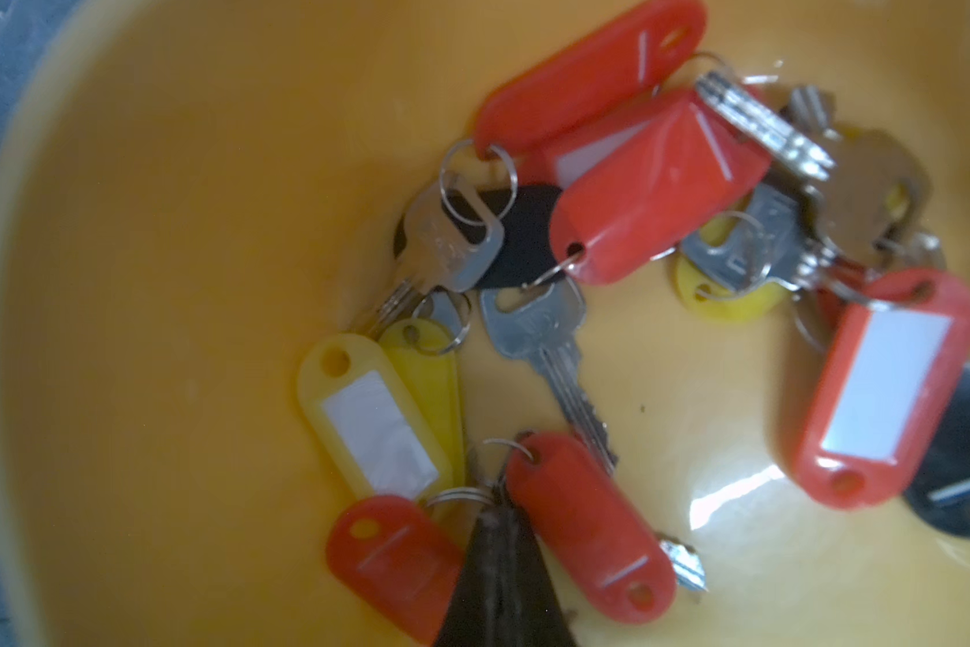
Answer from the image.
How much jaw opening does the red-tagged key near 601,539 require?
approx. 21 mm

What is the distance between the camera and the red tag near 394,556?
approx. 84 mm

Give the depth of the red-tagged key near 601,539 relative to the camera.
approx. 89 mm

